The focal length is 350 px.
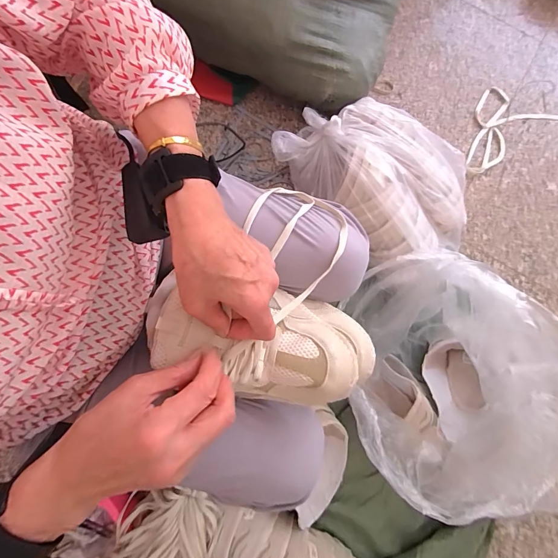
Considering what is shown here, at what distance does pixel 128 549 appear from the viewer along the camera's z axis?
0.671 meters

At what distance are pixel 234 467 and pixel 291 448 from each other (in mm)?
56

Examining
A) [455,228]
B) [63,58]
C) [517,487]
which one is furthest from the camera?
[455,228]

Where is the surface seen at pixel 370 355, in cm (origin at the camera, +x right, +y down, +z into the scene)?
(9.6, 7.7, 39.3)

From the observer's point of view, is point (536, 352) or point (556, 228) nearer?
point (536, 352)

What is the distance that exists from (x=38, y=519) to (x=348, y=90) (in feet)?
2.463

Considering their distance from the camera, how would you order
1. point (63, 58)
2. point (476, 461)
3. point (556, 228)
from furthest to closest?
point (556, 228)
point (476, 461)
point (63, 58)

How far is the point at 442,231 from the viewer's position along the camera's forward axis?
746 mm

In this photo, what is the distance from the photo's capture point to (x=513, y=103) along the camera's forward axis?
87.4cm

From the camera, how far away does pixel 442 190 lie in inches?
27.44

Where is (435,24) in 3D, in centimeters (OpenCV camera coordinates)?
(42.0, -68.7, 85.8)

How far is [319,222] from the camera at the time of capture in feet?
1.304

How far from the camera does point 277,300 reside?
0.387 m

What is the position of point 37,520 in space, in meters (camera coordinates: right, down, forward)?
(-0.168, 0.162, 0.266)

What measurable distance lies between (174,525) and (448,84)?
3.708 feet

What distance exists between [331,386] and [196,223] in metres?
0.193

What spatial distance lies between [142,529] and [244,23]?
36.07 inches

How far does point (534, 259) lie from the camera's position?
2.802 feet

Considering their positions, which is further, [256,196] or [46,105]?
[256,196]

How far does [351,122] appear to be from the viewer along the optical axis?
0.658 m

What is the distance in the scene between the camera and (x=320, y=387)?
1.120 feet

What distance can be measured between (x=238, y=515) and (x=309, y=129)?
747mm

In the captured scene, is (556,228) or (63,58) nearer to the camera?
(63,58)
